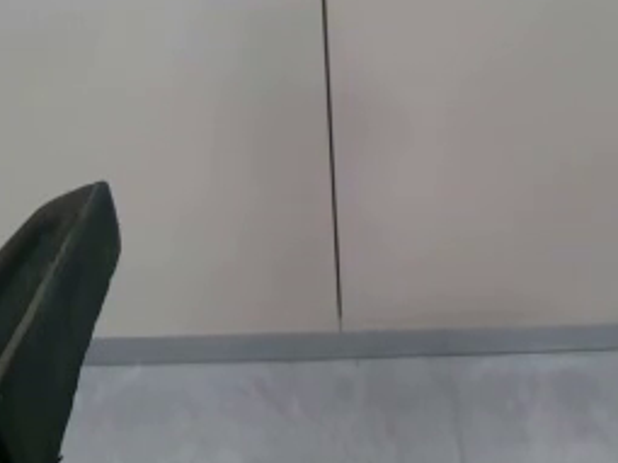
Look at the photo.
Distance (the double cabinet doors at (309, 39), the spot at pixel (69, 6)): 7 in.
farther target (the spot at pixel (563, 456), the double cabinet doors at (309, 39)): The spot at pixel (563, 456).
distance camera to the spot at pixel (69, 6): 23 in.
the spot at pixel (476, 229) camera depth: 29 in.
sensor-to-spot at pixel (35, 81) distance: 25 in.
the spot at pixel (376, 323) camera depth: 33 in.
